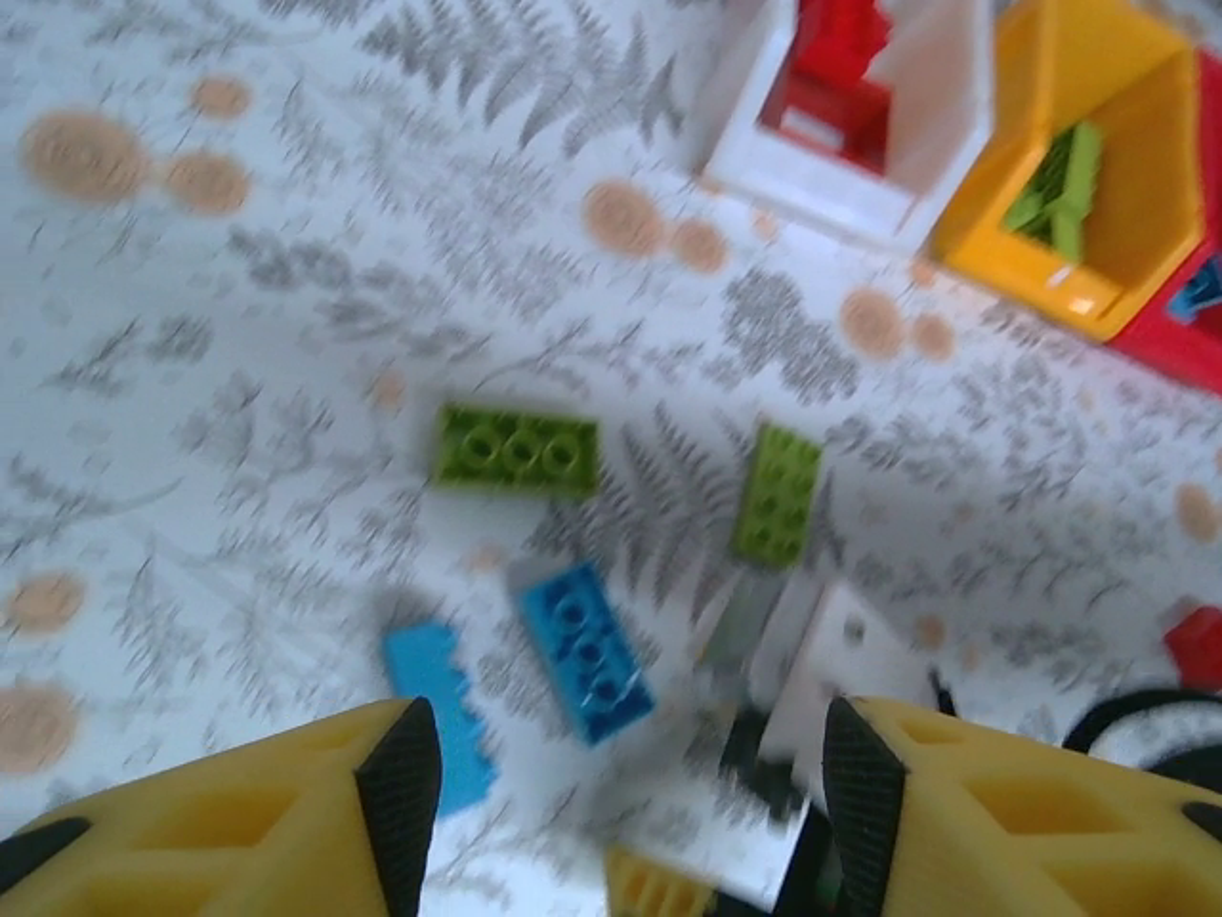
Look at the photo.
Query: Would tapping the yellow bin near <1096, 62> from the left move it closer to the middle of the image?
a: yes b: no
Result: b
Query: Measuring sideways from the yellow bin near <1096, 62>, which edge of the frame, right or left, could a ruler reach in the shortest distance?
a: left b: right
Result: b
